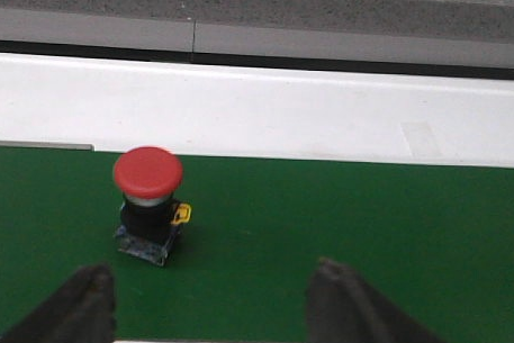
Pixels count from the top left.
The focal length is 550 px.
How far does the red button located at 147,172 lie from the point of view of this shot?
31.4cm

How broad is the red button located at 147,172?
3.9cm

